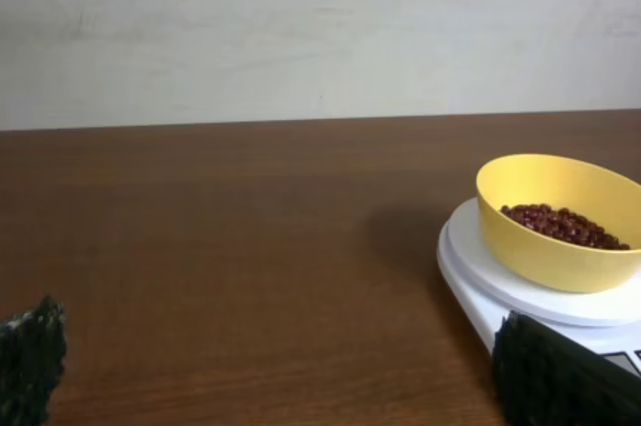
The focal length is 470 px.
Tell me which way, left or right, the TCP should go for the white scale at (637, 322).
right
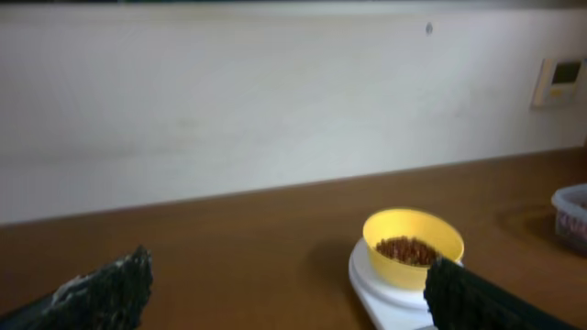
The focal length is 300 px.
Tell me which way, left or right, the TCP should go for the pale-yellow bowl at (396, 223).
right
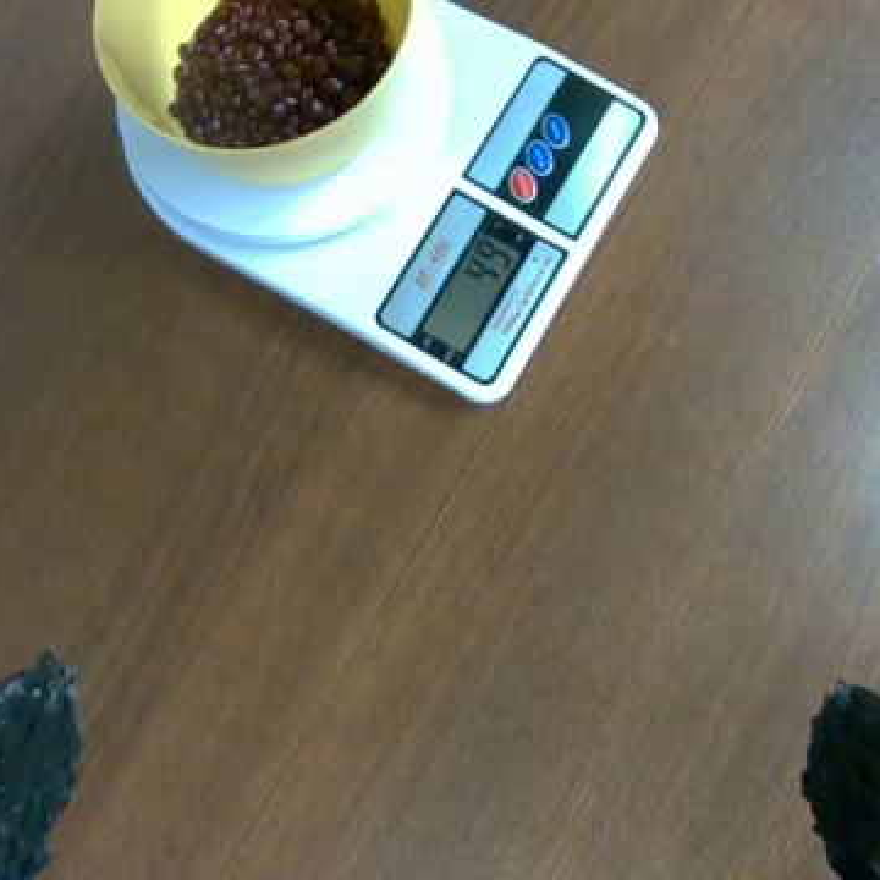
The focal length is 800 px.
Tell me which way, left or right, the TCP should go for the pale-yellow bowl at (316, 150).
left
